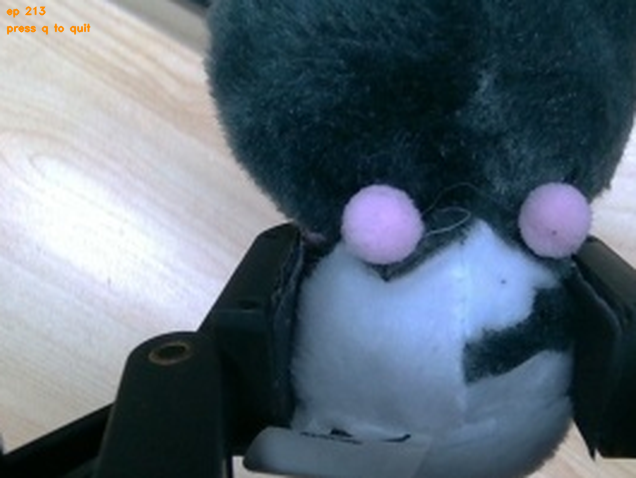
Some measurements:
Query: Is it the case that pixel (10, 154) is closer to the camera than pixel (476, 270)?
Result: No.
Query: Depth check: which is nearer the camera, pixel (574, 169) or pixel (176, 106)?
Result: Pixel (574, 169).
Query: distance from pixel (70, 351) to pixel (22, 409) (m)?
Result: Roughly 0.036 m.
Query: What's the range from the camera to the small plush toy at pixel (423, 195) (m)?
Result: Roughly 0.074 m.
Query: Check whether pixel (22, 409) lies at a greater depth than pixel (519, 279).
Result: Yes.
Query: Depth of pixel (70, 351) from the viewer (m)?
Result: Roughly 0.251 m.
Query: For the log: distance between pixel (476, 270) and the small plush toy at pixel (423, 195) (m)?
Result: Roughly 0.013 m.
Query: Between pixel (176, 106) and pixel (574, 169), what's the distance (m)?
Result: Roughly 0.203 m.
